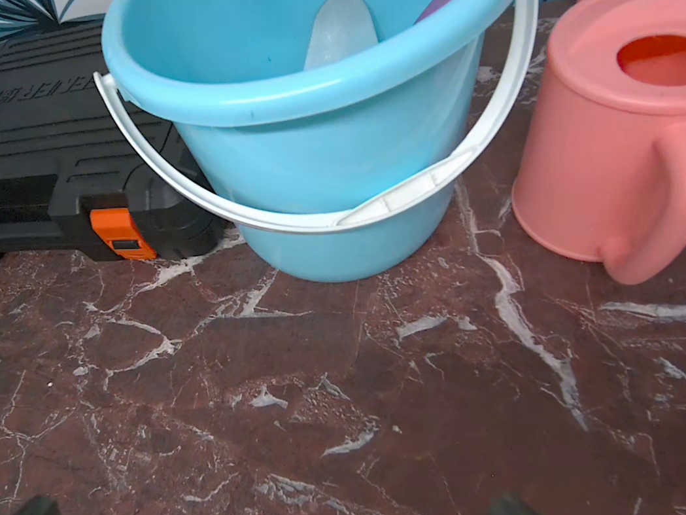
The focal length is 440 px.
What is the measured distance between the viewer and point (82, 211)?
1.035ft

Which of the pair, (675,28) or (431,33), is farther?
(675,28)

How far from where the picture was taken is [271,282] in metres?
0.342

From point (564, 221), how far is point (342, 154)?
166 mm

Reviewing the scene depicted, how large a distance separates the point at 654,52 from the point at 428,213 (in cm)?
13.1

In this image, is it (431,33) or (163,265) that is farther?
(163,265)

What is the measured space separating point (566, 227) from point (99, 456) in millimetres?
341

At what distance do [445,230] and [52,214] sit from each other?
30.5 centimetres

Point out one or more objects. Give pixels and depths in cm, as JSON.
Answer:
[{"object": "black case", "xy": [21, 152], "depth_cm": 35.6}, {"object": "pale blue trowel", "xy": [341, 33], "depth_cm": 33.1}, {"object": "bare table", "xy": [265, 389], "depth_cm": 29.6}, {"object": "blue bucket", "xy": [334, 206], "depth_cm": 24.1}, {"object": "pink watering can", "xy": [625, 152], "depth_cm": 24.8}]

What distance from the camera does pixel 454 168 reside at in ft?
0.783

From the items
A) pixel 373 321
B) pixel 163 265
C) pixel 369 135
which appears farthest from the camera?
pixel 163 265

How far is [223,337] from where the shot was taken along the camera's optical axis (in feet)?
1.052

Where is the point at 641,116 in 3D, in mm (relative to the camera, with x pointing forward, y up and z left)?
(233, 61, -136)

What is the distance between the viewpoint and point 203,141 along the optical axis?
0.215m

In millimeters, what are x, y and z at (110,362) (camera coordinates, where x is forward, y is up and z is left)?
(320, -77, 183)

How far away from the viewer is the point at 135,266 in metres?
0.369

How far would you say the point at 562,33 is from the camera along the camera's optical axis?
260mm

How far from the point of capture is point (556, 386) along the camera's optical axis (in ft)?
0.917
